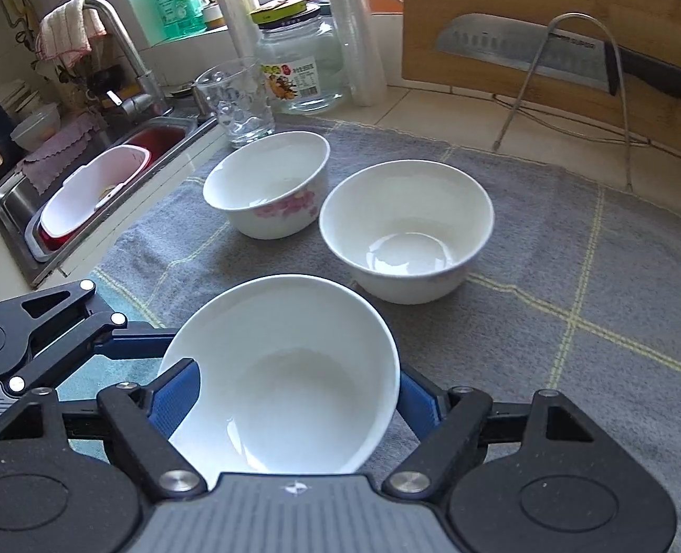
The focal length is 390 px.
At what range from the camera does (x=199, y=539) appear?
0.04 meters

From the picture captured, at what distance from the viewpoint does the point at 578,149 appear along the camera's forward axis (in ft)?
1.10

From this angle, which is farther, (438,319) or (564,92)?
(564,92)

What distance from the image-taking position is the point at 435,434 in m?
0.07

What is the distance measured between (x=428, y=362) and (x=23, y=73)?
1.73 meters

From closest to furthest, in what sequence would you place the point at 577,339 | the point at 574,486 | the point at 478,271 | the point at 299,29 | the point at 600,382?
the point at 574,486 → the point at 600,382 → the point at 577,339 → the point at 478,271 → the point at 299,29

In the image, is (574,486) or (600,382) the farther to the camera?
(600,382)

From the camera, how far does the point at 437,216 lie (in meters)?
0.28

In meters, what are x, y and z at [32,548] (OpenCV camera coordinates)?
(-0.040, 0.037, 0.030)

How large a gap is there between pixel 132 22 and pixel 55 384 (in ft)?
2.87

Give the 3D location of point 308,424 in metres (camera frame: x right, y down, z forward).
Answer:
(-0.012, 0.060, 0.152)

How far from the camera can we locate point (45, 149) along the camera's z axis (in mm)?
776

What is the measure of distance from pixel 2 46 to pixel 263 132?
5.083 ft

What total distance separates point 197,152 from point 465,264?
1.321ft

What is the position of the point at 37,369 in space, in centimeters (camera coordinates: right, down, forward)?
(-12.6, 4.0, 12.5)

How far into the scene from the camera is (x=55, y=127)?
812mm

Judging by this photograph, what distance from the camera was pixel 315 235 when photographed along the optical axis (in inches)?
12.64

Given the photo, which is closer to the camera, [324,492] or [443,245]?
[324,492]

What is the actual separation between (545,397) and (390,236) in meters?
0.22

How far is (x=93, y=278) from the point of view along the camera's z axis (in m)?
0.35

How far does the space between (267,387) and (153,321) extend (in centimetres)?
18.0

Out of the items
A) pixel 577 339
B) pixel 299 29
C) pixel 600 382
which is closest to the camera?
pixel 600 382

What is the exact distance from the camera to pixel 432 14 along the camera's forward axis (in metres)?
0.32
